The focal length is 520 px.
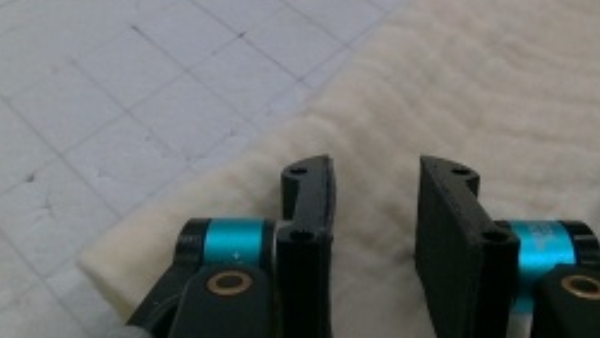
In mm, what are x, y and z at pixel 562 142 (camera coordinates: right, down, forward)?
(62, -6, 119)

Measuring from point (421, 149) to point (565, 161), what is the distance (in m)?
0.032

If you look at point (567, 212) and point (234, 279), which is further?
point (567, 212)

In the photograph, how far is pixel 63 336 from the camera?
4.13 inches

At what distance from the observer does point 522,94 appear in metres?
0.132

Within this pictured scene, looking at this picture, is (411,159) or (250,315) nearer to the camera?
(250,315)

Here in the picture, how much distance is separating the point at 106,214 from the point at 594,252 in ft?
0.324

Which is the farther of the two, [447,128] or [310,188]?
[447,128]

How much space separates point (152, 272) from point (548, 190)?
81 millimetres

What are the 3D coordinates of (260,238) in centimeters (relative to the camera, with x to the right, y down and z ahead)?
(-0.6, 1.1, 8.1)

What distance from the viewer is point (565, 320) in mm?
61

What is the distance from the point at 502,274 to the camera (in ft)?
0.235

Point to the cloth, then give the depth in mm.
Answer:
(524, 70), 139 mm

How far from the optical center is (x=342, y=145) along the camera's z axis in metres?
0.113

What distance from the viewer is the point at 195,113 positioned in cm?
13.7

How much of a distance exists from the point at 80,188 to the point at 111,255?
0.037 metres

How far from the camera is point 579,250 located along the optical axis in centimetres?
7.6

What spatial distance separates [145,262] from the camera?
0.092 m
